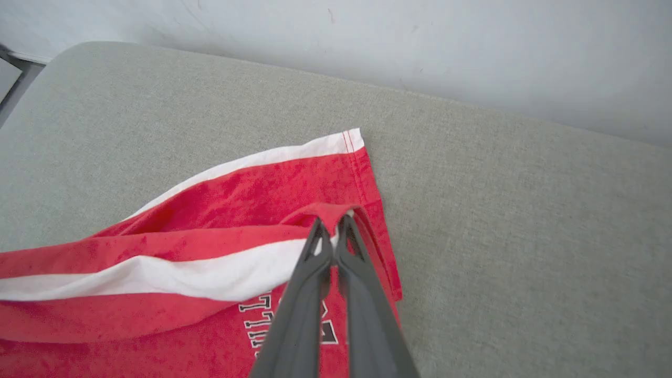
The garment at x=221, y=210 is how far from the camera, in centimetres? Around 22.3 cm
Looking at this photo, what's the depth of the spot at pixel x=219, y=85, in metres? Around 0.304 m
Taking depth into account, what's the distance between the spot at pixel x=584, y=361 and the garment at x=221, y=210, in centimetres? Around 27.9 cm
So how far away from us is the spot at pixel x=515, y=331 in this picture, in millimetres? Around 162 mm
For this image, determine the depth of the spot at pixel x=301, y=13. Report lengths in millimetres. Around 319 mm
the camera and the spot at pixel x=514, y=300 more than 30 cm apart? No
